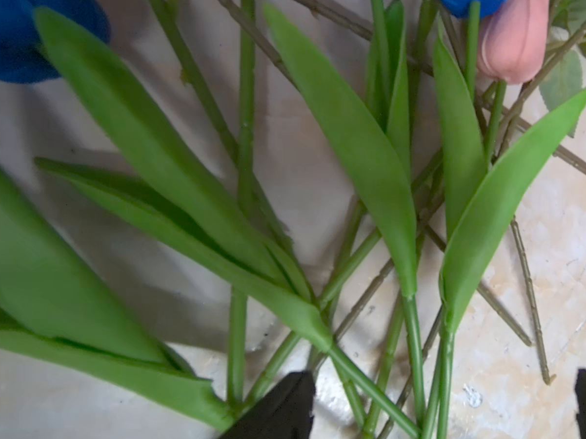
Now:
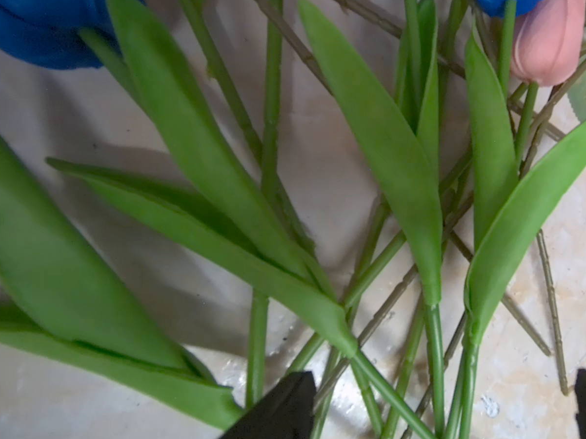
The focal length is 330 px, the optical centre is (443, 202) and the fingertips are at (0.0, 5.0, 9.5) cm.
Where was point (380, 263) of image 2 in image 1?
[357, 258]
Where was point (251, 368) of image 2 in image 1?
[231, 363]
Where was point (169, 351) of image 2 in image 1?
[148, 346]
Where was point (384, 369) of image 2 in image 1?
[365, 362]
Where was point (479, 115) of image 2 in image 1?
[447, 112]
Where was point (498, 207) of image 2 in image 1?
[468, 199]
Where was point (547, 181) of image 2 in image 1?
[513, 172]
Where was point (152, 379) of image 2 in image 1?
[132, 373]
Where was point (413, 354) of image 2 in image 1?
[393, 347]
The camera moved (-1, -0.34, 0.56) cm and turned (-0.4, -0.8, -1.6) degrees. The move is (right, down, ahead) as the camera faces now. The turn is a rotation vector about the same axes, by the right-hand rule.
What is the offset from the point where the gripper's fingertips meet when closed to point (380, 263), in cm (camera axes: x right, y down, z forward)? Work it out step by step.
In image 1: (357, 258)
Lens distortion: small
Corrected for the turn = (357, 258) rotated by (0.4, 0.8, 1.6) degrees = (361, 253)
Shift in x = 361 - 380 = -19 px
Pixels from centre = 361 - 443 = -82 px
Depth = (focal length * move right - pixels from centre * move ahead) / shift = (330 * (-1) - (-82) * 0.56) / (-19) = (-330 - (-45.92)) / (-19) = -284.08 / (-19) = 15.0 cm
Right of the camera ~ -2.8 cm
Down from the camera ~ 2.6 cm
Offset = (right, down, depth) - fingertips = (-2.8, 2.6, 15.0) - (0.0, 5.0, 9.5) = (-2.8, -2.4, 5.5) cm
Between the fingers? no
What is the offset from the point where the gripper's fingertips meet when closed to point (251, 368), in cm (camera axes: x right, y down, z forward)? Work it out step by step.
In image 1: (231, 363)
Lens distortion: small
Corrected for the turn = (231, 363) rotated by (0.4, 0.8, 1.6) degrees = (234, 353)
Shift in x = 234 - 251 = -17 px
Pixels from centre = 234 - 443 = -209 px
Depth = (focal length * move right - pixels from centre * move ahead) / shift = (330 * (-1) - (-209) * 0.56) / (-17) = (-330 - (-117.04)) / (-17) = -212.96 / (-17) = 12.5 cm
Right of the camera ~ -7.3 cm
Down from the camera ~ 5.9 cm
Offset = (right, down, depth) - fingertips = (-7.3, 5.9, 12.5) - (0.0, 5.0, 9.5) = (-7.3, 0.9, 3.0) cm
Between the fingers? no
